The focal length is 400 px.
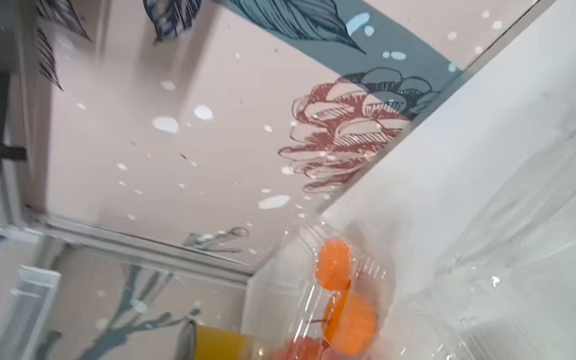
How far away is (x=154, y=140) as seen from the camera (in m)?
0.607

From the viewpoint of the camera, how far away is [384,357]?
36.3 cm

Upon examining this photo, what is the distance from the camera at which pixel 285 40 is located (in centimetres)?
44.4

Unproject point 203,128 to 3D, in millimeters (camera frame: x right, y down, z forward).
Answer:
(-108, -62, 575)

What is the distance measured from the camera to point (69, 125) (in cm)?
60.6

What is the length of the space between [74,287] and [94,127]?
0.333 meters

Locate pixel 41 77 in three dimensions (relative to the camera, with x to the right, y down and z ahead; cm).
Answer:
(-28.6, -11.0, 54.4)

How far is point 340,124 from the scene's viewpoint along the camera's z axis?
0.521m

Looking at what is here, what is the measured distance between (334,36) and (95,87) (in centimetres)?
30.4

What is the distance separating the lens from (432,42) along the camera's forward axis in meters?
0.408

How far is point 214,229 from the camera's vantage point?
78.5 centimetres

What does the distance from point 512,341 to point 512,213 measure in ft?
0.285

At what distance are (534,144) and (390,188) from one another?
186mm

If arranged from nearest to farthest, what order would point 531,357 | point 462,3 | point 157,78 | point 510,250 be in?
point 531,357 < point 510,250 < point 462,3 < point 157,78

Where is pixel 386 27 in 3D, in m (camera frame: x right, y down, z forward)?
(0.103, -0.144, 0.408)

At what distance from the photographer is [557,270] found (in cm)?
22.9

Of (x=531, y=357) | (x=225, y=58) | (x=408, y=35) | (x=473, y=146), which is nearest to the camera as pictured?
(x=531, y=357)

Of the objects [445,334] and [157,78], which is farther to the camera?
[157,78]

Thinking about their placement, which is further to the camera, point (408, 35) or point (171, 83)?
point (171, 83)

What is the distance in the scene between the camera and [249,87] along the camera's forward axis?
1.653ft

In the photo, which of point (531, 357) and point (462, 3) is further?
point (462, 3)

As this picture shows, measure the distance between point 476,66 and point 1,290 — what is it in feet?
2.618

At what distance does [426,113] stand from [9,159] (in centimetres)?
41.2
